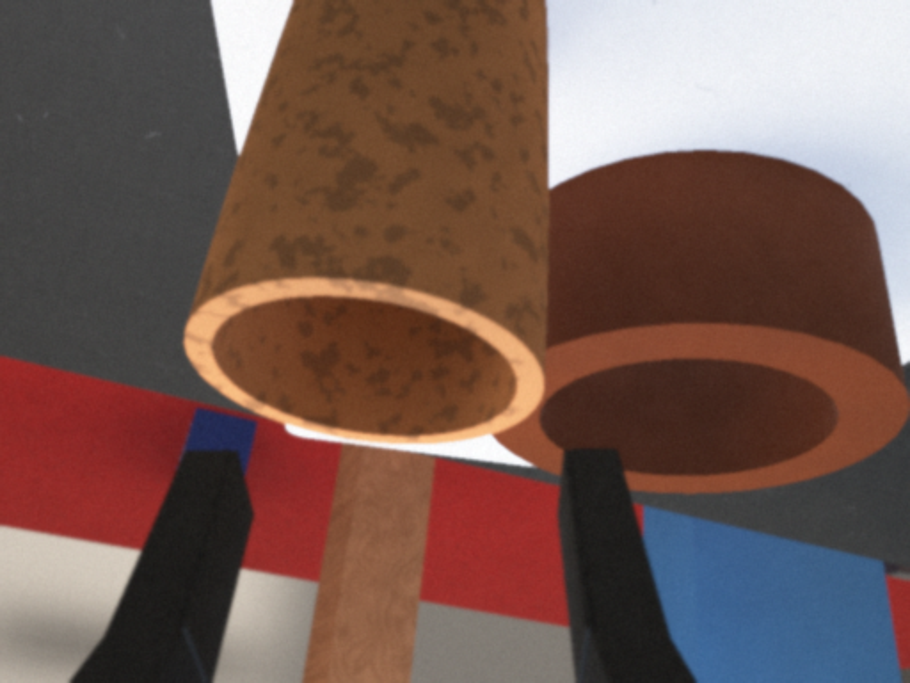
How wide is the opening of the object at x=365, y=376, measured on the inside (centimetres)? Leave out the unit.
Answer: 4.8
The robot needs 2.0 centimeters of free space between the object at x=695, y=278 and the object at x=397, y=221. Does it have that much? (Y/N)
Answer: Y
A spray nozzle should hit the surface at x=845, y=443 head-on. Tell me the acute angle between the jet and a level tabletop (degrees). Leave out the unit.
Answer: 90
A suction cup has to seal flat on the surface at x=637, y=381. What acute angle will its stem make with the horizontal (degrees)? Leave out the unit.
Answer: 0
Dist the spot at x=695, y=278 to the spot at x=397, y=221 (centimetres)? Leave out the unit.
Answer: 9.1
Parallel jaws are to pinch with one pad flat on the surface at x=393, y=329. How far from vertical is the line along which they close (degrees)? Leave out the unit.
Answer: 89
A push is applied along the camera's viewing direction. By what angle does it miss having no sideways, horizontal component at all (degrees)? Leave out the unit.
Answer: 61
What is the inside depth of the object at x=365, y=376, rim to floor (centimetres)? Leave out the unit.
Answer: 8.1
